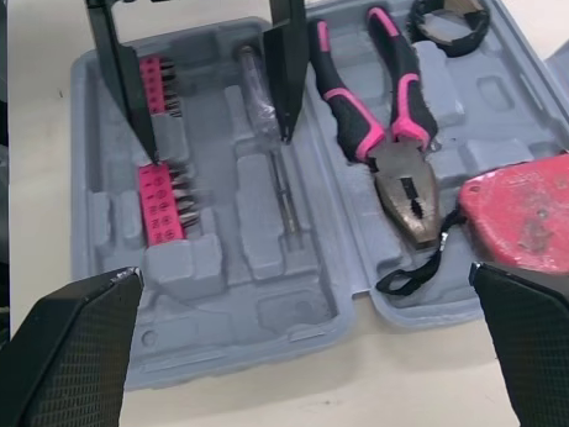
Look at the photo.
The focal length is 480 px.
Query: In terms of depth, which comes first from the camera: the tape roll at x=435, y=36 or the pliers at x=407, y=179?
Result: The pliers.
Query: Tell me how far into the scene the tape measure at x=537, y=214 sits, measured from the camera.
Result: Approximately 21.6 centimeters.
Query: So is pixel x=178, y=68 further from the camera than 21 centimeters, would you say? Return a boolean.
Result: True
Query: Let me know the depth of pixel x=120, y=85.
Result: Approximately 21.0 centimeters.
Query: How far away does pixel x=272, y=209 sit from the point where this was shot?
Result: Approximately 23.0 centimeters.
